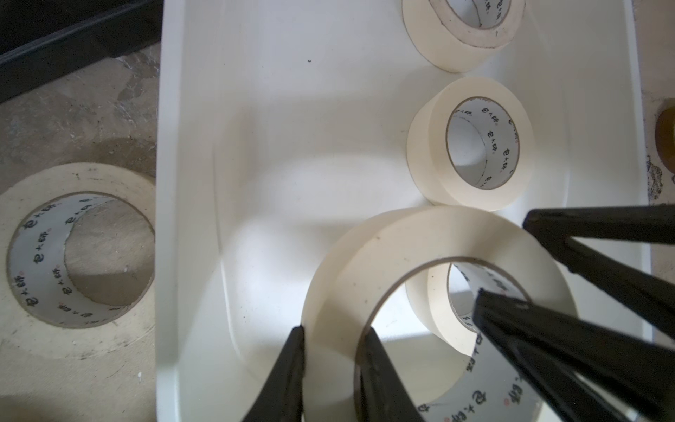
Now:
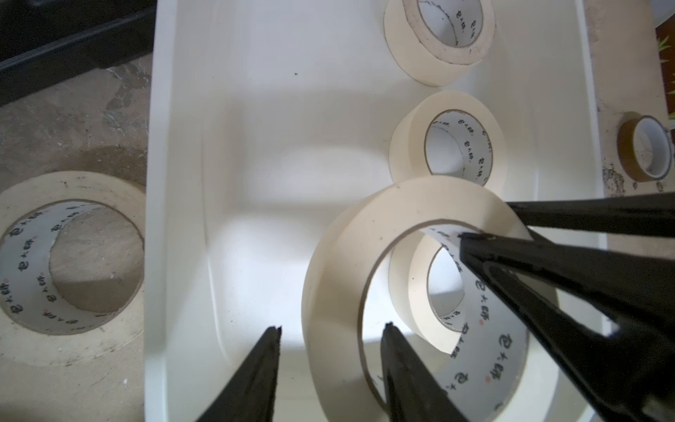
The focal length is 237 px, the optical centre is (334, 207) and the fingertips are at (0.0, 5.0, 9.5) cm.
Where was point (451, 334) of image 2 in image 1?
[471, 336]
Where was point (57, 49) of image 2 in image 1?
[67, 37]
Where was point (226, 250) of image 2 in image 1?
[239, 247]
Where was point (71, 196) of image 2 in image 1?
[84, 188]
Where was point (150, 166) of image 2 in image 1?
[159, 171]
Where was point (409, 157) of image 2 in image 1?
[430, 154]
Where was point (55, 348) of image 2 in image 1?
[69, 341]
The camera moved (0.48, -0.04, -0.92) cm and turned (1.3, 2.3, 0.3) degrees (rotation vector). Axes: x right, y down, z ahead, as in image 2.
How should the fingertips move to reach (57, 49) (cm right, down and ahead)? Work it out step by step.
Same point in image 1: (67, 37)
Lens distortion: small
Corrected for the turn = (67, 37) rotated by (-1.3, -2.3, -0.3) degrees = (48, 39)
Shift in y = 39 − 49 = -10 px
Pixels from centre = 39 − 207 = -168 px
Depth = (focal length × move down − pixels from centre × move ahead) / shift = (237 × (-0.04) − (-168) × (-0.92)) / (-10) = (-9.48 − 154.56) / (-10) = -164.04 / (-10) = 16.4 cm
Right of the camera ≈ -19.3 cm
Down from the camera ≈ -10.2 cm
From the fingertips = (right, down, depth) − fingertips = (-19.3, -10.2, 16.4) − (0.0, 5.0, 9.5) = (-19.3, -15.2, 6.9) cm
Between the fingers? no
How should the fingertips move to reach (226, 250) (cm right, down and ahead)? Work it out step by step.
Same point in image 1: (239, 247)
Lens distortion: small
Corrected for the turn = (239, 247) rotated by (-1.3, -2.3, -0.3) degrees = (228, 254)
Shift in y = 254 − 250 = 4 px, too small to triangulate
Estimated depth ≈ 19.8 cm
Right of the camera ≈ -9.1 cm
Down from the camera ≈ 3.4 cm
From the fingertips = (right, down, depth) − fingertips = (-9.1, 3.4, 19.8) − (0.0, 5.0, 9.5) = (-9.1, -1.6, 10.3) cm
Between the fingers? no
